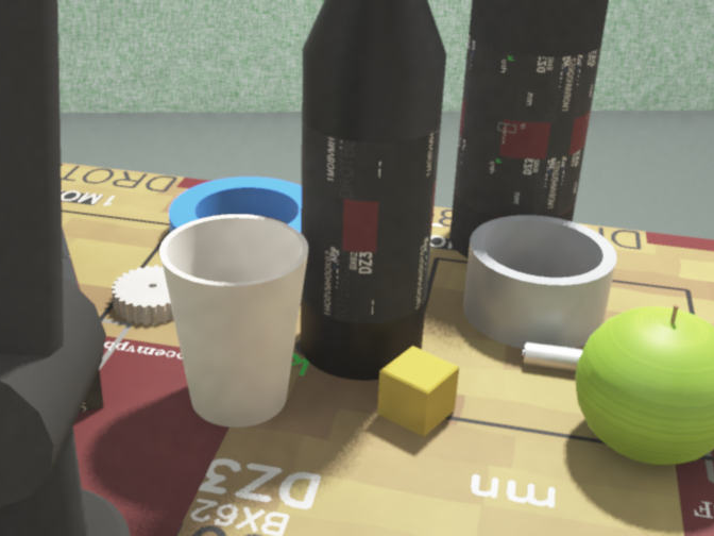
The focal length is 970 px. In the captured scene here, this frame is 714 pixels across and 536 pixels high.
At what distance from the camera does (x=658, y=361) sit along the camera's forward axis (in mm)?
475

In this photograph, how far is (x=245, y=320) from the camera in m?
0.484

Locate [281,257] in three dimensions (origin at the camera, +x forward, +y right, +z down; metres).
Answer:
(0.534, -0.042, -0.006)

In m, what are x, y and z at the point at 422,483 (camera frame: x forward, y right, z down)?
(0.495, 0.033, 0.110)

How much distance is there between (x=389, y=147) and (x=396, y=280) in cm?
8.1

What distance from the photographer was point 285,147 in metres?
2.953

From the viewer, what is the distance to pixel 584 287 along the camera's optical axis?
58.5 cm

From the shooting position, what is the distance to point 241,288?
47.2cm

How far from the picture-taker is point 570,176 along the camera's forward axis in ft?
2.186

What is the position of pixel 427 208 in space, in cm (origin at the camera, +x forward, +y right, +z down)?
(53.4, 3.9, -3.2)

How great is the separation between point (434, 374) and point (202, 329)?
12.8cm

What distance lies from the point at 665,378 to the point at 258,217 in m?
0.228

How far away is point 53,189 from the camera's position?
315 millimetres

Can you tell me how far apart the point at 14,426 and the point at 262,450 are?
203 mm

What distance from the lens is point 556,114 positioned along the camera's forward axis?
24.94 inches

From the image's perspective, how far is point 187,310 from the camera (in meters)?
0.488
